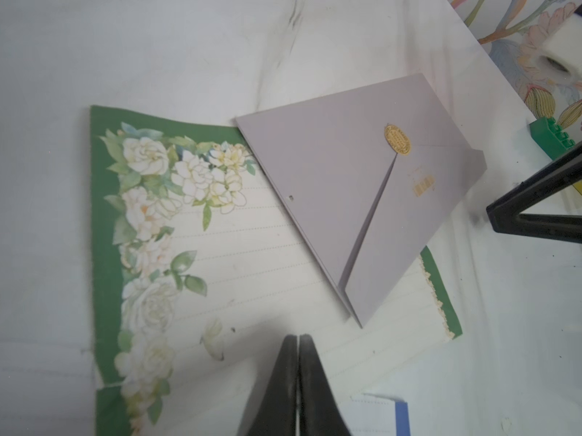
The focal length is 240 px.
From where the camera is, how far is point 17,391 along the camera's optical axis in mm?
67

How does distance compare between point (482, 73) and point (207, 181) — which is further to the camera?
point (482, 73)

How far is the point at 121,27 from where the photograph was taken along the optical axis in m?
0.112

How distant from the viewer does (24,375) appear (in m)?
0.068

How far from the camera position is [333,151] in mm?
147

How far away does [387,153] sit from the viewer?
170mm

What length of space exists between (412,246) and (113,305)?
15.0cm

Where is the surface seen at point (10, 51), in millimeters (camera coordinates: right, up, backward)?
(-101, 56, -90)

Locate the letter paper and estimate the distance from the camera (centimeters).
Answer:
(218,271), 9.7 centimeters

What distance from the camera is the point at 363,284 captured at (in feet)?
0.407

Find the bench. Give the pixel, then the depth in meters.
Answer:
(179, 57), 0.121 meters

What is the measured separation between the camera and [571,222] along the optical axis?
0.155 m

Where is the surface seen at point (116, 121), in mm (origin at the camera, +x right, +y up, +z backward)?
(-69, 36, -98)

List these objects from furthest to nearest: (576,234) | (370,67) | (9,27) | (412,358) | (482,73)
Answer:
(482,73) > (370,67) > (576,234) > (412,358) > (9,27)

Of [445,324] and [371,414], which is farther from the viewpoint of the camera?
[445,324]

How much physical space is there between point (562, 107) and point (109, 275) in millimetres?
645

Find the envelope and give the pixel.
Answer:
(331, 180)

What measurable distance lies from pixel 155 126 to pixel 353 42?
175mm

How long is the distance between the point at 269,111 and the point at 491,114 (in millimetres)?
315

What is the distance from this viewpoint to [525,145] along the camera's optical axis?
313mm
